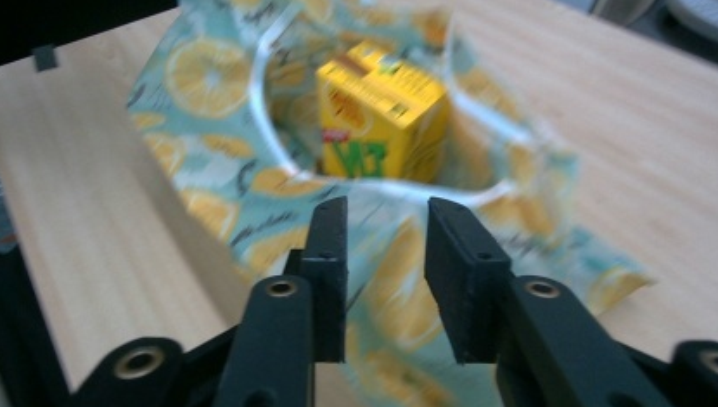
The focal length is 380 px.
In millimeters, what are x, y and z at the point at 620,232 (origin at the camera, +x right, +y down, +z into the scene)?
(185, 21, 266)

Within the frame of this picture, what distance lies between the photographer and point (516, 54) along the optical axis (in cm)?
40.1

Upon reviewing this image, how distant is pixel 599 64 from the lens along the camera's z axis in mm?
391

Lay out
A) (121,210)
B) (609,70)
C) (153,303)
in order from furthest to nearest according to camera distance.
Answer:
(609,70) > (121,210) > (153,303)

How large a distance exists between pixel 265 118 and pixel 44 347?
0.759 feet

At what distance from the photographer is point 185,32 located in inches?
8.87

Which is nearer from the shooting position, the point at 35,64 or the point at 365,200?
the point at 365,200

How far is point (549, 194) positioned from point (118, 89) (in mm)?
392

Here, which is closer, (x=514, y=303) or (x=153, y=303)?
(x=514, y=303)

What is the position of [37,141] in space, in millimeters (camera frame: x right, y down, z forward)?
(-278, -54, 320)

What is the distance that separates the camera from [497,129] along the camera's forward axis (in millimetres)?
178

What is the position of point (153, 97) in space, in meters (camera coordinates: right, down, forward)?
(-0.124, -0.063, 0.223)

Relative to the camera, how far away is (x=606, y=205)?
0.919 ft

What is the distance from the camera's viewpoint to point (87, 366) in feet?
0.685

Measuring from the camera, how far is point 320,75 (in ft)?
0.654

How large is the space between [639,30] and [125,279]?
1.938m

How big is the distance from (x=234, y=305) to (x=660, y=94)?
1.389 ft

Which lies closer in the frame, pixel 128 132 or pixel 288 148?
pixel 288 148

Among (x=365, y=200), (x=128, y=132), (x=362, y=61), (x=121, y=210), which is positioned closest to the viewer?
(x=365, y=200)

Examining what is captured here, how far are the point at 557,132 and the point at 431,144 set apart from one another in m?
0.175

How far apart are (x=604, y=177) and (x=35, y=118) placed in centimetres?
49.4

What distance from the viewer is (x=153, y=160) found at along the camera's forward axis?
307 mm

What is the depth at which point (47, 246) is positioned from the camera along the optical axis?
25.6 centimetres
